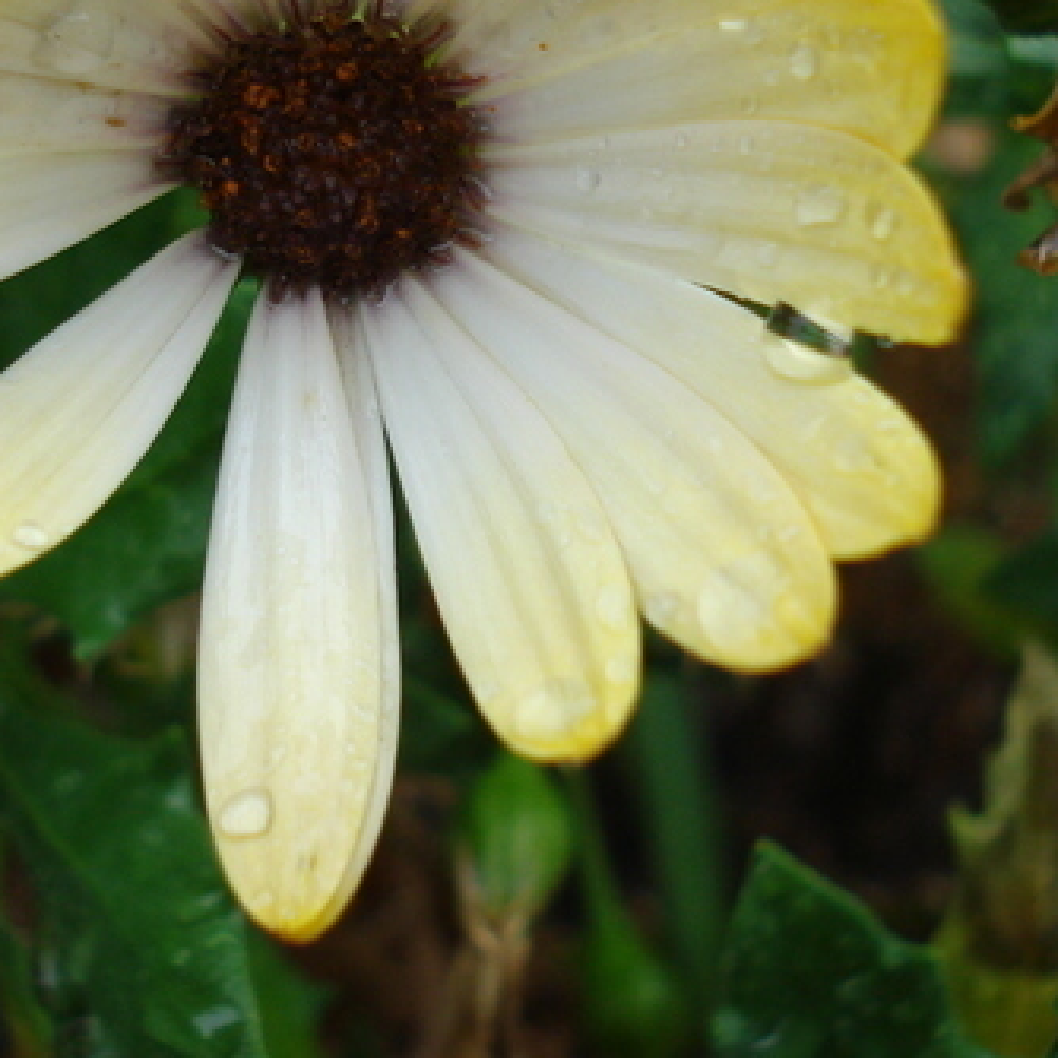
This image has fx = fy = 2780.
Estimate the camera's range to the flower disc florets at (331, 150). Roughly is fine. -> I'd say 0.13 m.
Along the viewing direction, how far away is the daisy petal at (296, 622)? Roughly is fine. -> Roughly 0.12 m from the viewpoint.
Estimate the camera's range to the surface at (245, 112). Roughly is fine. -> Looks like 0.13 m.
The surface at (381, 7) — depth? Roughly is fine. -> The depth is 0.13 m.
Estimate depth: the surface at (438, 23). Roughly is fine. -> Roughly 0.13 m from the viewpoint.
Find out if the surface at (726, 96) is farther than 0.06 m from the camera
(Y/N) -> Y
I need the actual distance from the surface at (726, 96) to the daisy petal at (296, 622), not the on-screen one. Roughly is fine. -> That's roughly 0.03 m.
